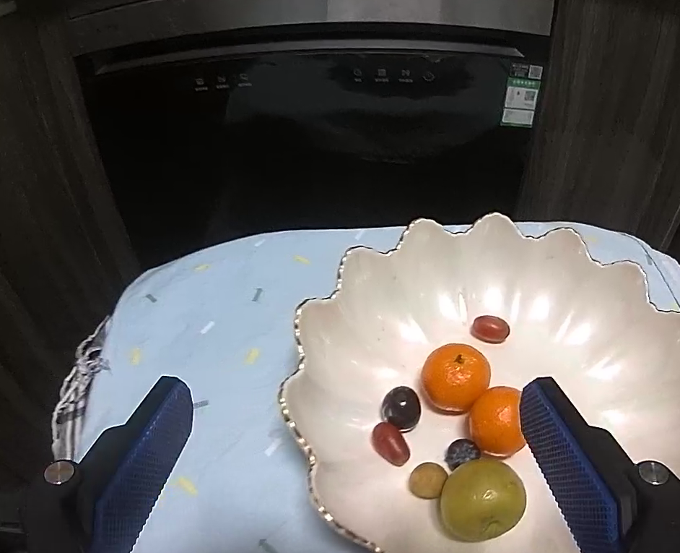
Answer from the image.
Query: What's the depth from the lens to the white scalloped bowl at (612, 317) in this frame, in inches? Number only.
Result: 11.6
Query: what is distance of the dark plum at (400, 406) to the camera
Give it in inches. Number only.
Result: 10.5
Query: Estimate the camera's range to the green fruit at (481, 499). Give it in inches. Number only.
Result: 7.9
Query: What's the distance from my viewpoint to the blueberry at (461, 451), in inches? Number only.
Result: 9.8
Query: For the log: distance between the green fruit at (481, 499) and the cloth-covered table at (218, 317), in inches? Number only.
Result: 9.7
